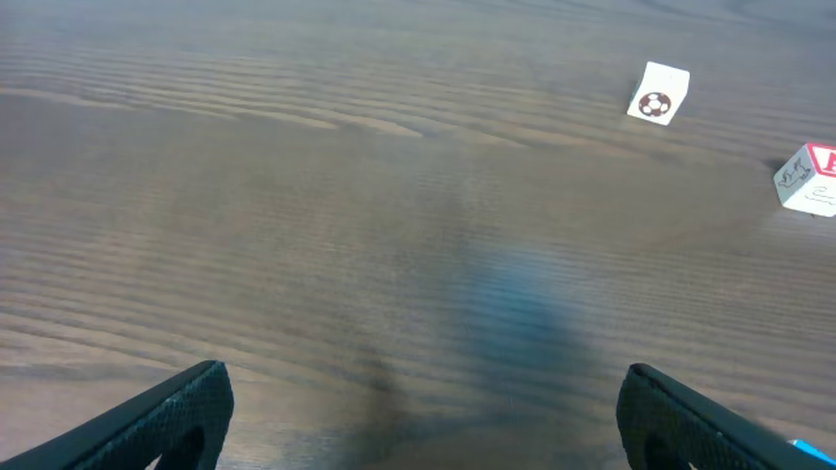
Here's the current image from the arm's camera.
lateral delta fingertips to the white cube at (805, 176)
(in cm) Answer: Should be 23.4 cm right.
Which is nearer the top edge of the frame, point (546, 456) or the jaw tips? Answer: The jaw tips are closer to the top edge than point (546, 456).
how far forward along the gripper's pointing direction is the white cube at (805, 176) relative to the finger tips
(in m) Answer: Around 0.175 m forward.
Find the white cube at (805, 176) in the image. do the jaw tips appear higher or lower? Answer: In the image, the jaw tips appear lower than the white cube at (805, 176).
